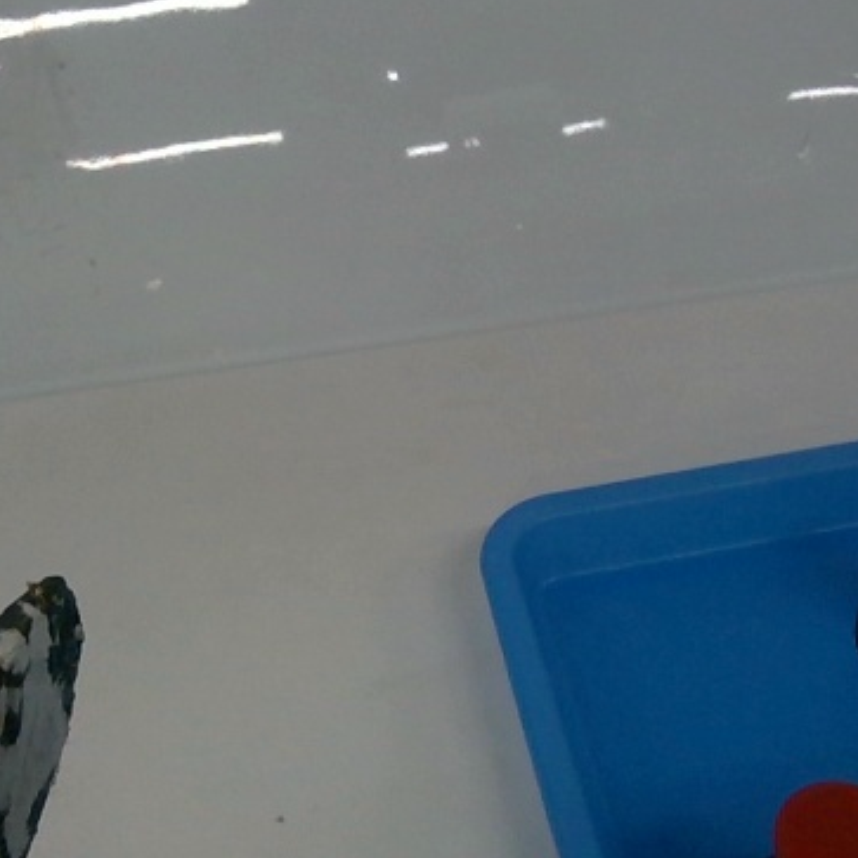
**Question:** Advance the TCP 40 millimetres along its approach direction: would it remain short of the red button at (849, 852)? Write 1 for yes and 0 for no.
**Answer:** 1

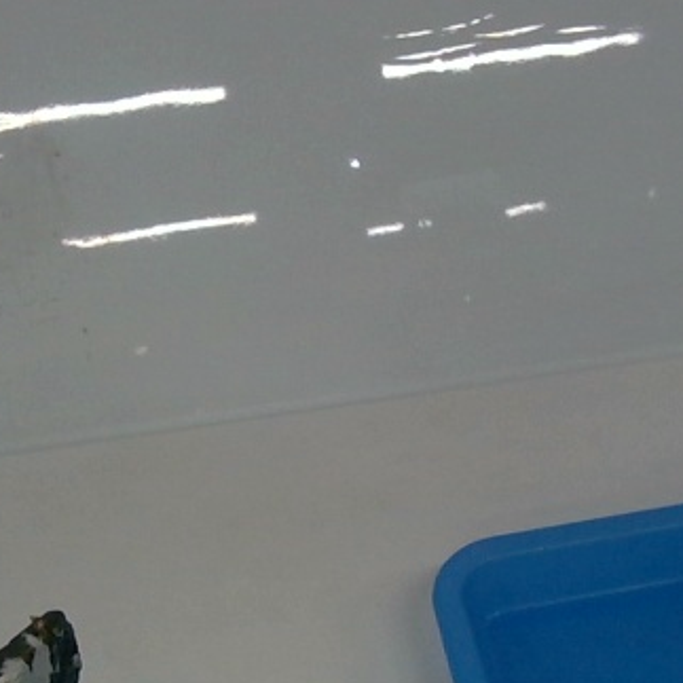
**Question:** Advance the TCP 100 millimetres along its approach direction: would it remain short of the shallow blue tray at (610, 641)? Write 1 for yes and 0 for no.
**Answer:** 1

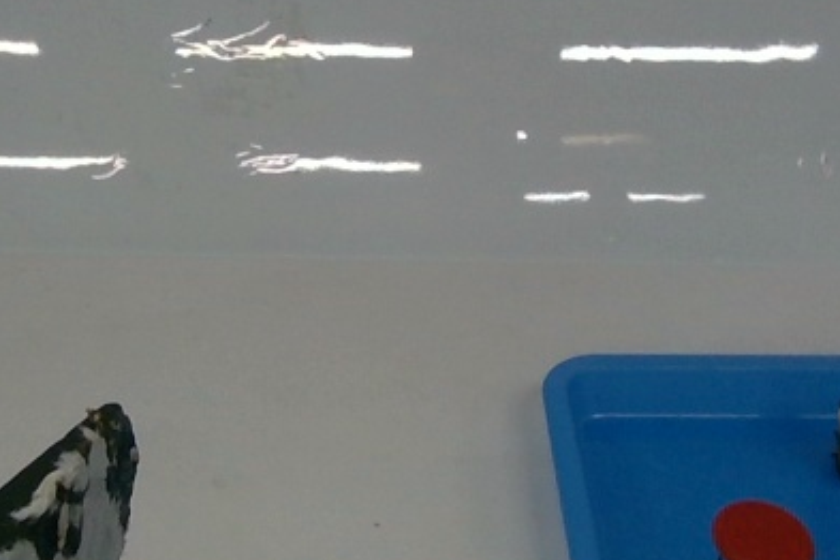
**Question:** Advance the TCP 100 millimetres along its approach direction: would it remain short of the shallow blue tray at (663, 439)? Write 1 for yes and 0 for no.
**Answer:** 1

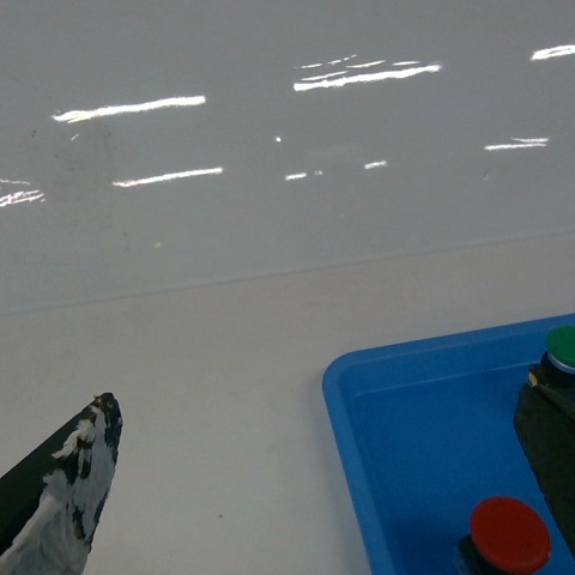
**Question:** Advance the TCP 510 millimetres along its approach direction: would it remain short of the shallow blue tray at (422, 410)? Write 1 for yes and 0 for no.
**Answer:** 0

